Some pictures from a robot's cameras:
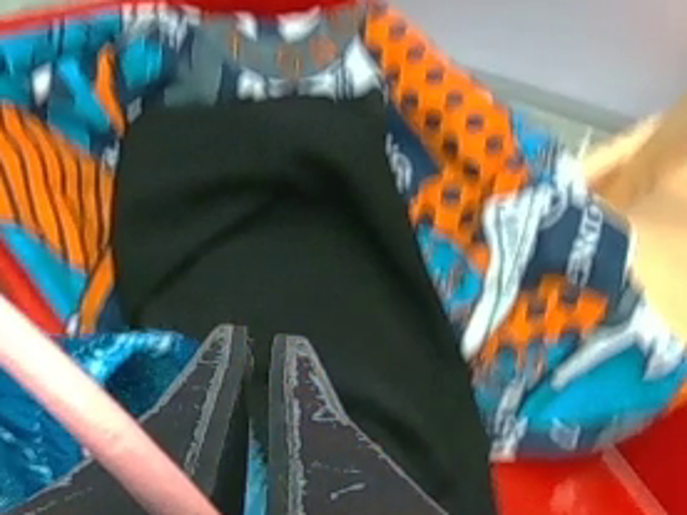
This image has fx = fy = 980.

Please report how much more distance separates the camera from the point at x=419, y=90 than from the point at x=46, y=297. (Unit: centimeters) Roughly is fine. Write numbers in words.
seventeen centimetres

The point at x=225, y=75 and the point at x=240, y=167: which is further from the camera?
the point at x=225, y=75

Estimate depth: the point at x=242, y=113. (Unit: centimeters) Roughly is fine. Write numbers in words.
forty-seven centimetres

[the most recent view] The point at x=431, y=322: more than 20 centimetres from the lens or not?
yes

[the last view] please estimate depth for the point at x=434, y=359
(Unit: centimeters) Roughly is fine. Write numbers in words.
fifty centimetres

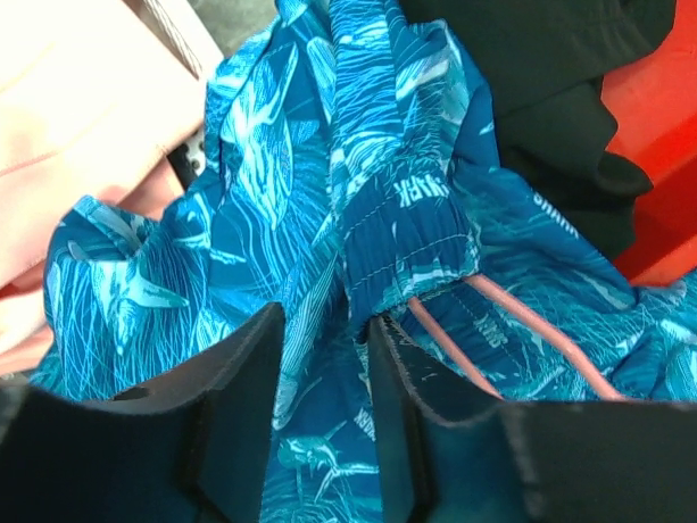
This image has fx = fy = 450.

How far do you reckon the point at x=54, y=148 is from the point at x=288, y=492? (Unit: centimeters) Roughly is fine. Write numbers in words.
twenty-two centimetres

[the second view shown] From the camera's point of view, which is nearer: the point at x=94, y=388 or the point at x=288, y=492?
the point at x=94, y=388

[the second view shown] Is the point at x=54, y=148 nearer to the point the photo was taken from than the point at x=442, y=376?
no

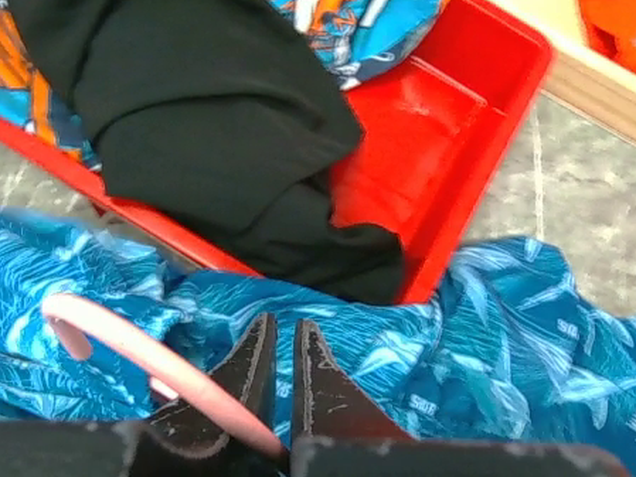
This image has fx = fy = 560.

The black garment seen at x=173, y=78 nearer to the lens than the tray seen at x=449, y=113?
yes

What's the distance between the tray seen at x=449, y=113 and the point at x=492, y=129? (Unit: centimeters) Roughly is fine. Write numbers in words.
seven centimetres

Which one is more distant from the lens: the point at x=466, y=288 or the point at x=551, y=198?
the point at x=551, y=198

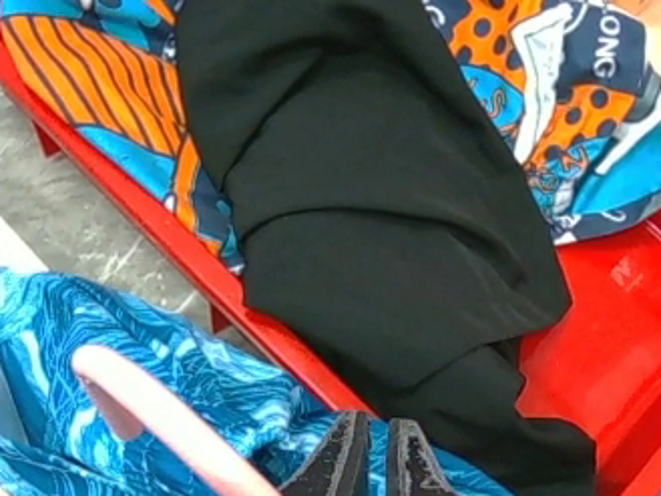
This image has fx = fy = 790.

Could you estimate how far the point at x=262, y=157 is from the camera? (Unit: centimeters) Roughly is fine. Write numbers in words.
forty-one centimetres

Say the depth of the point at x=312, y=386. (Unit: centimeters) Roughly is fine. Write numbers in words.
thirty-five centimetres

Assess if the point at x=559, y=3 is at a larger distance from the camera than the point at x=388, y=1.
yes

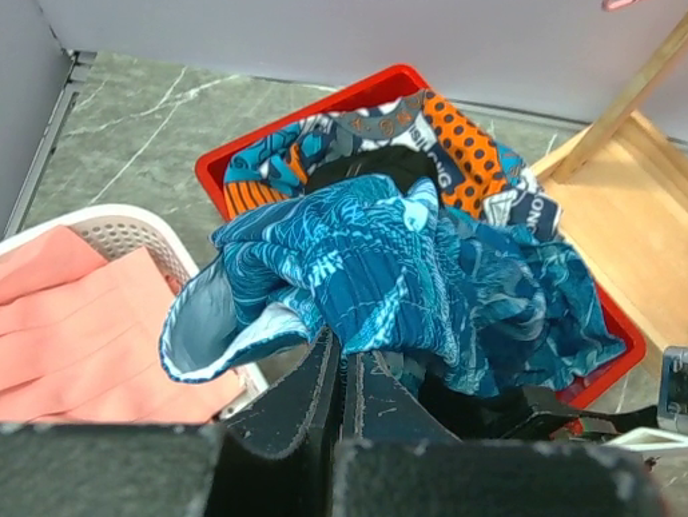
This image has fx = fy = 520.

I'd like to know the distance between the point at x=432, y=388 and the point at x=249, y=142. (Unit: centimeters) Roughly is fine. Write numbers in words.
thirty-six centimetres

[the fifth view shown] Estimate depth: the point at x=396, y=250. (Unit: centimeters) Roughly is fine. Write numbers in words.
sixteen centimetres

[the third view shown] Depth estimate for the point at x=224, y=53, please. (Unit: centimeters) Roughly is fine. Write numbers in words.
thirty-seven centimetres

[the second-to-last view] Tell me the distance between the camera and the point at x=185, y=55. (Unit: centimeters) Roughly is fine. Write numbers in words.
forty-four centimetres

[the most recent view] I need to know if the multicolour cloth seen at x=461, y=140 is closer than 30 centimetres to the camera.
no

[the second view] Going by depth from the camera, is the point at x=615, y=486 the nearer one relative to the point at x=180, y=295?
yes

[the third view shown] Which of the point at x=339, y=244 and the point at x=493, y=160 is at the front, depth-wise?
the point at x=339, y=244

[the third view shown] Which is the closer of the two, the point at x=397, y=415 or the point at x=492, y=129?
the point at x=397, y=415

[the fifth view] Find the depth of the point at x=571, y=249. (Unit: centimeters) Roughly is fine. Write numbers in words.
fifty-five centimetres

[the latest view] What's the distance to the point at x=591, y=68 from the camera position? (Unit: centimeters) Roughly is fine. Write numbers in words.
sixty-six centimetres

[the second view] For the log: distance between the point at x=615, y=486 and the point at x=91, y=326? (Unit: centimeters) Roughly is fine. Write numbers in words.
twenty centimetres

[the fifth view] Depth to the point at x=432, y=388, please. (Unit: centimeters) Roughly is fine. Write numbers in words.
thirty-one centimetres

